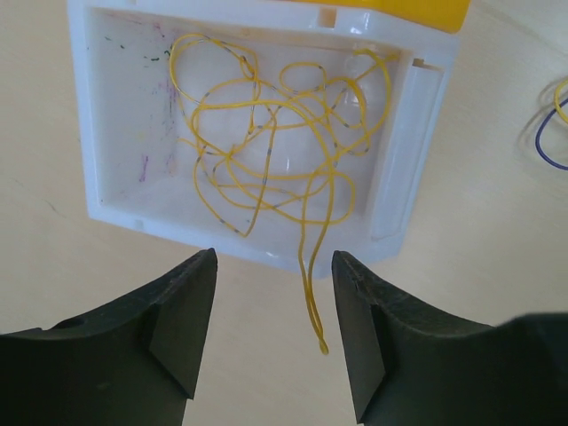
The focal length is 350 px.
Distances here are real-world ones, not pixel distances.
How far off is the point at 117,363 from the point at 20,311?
0.417m

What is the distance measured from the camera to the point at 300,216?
217 millimetres

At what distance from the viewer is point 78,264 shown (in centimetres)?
32.9

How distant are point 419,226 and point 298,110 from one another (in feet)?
0.363

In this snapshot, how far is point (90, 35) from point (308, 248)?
148mm

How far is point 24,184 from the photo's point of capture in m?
0.311

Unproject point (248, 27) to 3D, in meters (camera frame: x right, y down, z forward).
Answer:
(-0.016, -0.080, 0.144)

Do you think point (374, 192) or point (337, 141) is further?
point (337, 141)

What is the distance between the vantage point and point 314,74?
210 mm

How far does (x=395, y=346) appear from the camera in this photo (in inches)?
2.58

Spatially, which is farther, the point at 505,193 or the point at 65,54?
the point at 65,54

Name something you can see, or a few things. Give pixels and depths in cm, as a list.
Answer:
- white bin (417, 150): 18.1 cm

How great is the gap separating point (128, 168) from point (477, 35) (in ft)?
0.701

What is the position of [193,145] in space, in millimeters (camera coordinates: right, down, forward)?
(-68, -52, 250)

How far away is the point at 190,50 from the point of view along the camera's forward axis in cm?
22.4

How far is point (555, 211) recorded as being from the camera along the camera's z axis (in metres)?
0.207

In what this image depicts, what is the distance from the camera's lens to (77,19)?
0.161 meters

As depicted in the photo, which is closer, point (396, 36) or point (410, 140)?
point (396, 36)
